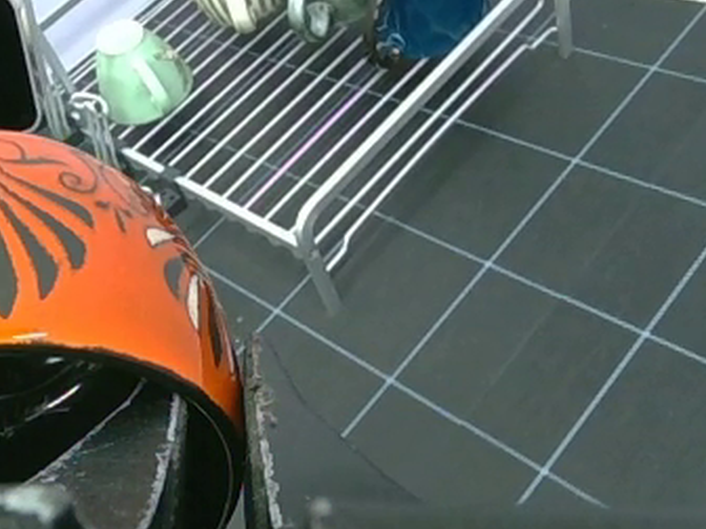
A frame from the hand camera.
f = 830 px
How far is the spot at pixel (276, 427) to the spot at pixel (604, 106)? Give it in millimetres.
approx. 591 millimetres
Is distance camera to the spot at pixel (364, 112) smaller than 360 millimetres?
no
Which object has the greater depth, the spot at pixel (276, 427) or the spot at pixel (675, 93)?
the spot at pixel (675, 93)
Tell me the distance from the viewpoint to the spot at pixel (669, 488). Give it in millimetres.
approx. 457 millimetres
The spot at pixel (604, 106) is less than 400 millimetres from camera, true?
no
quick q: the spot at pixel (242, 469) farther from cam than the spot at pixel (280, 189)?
no
